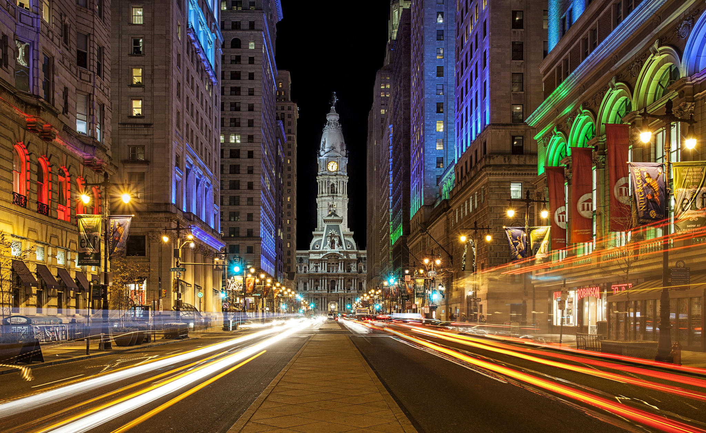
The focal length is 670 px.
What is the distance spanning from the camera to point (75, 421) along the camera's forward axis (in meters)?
11.4

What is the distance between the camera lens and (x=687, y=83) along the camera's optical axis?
103ft

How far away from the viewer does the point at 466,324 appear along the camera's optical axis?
6047 centimetres

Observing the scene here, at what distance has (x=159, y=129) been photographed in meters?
70.7

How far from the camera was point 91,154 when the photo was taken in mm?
47562

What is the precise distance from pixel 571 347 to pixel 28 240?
29886 mm

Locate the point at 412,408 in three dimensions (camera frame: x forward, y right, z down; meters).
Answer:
(13.48, 1.20, 3.87)

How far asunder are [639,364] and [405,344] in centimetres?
1481

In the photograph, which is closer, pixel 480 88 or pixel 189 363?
pixel 189 363

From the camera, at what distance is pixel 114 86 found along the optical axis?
233 ft

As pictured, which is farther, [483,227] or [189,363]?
[483,227]

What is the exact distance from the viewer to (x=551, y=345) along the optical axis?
116 ft

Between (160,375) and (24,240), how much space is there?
73.1 ft

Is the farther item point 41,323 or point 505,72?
point 505,72

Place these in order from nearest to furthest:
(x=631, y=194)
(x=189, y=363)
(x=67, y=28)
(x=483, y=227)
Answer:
(x=189, y=363) → (x=631, y=194) → (x=67, y=28) → (x=483, y=227)

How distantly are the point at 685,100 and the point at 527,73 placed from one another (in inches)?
1509

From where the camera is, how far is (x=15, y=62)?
37594 mm

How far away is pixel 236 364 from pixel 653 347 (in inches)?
707

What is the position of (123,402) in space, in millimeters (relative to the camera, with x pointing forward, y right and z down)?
(13602, -4652, 3787)

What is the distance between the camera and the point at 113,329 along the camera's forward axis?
123ft

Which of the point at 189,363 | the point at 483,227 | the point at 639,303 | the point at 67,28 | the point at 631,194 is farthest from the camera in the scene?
the point at 483,227

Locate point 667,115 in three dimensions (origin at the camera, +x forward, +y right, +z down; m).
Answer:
(24.83, 11.66, -3.74)

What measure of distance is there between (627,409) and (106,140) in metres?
46.7
